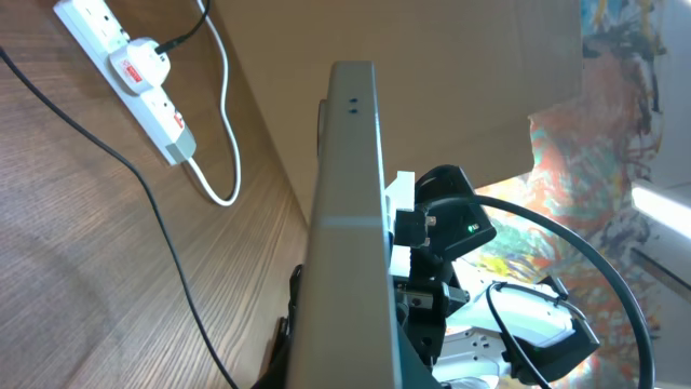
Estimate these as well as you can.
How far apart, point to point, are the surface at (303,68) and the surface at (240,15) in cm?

Around 17.9 centimeters, point to point.

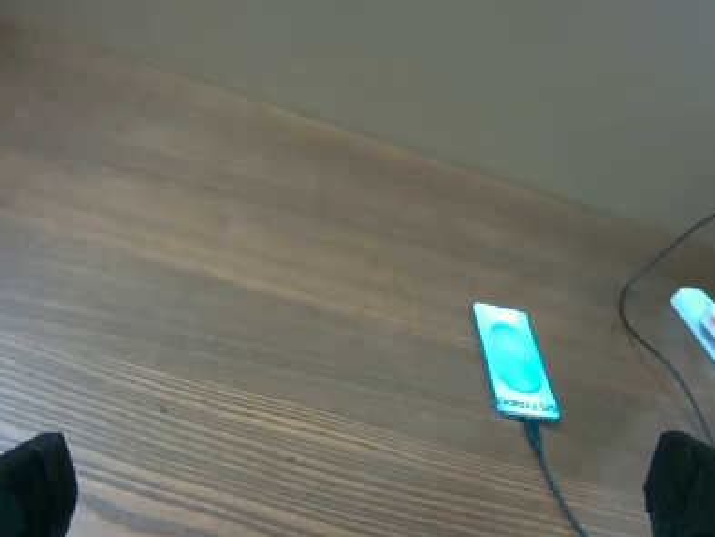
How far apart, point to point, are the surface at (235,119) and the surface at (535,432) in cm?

Around 54.1 centimeters, point to point.

